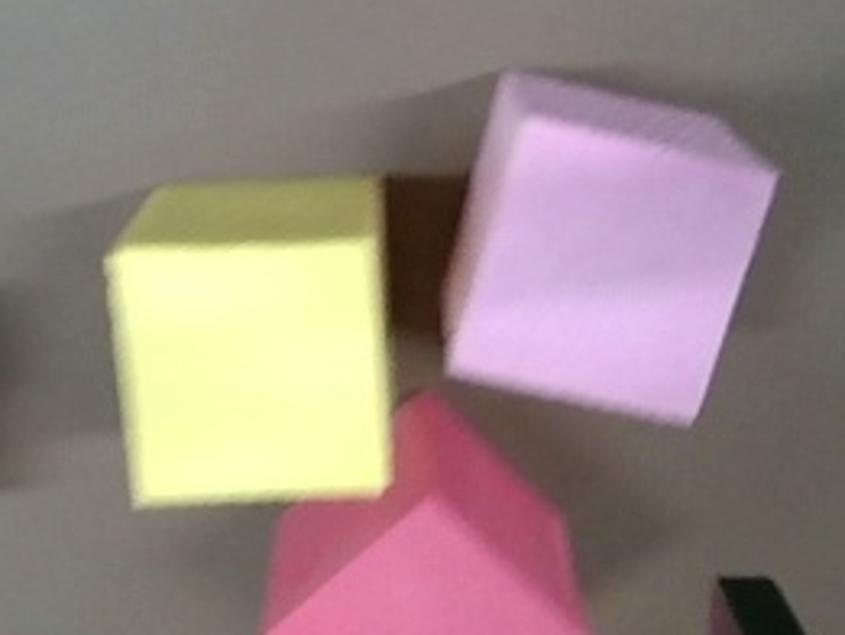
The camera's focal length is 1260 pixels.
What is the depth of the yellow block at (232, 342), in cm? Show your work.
Physical size ≈ 6.2 cm
Opposite edges: (118, 348), (383, 335)
Size in the image = √((383 - 118)² + (348 - 335)²) = 265 px
Depth = focal length · physical size / size in the image = 1260 · 6.2 / 265 = 29.5 cm
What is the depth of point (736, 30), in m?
0.332
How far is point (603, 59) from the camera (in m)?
0.334
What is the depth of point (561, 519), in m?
0.367
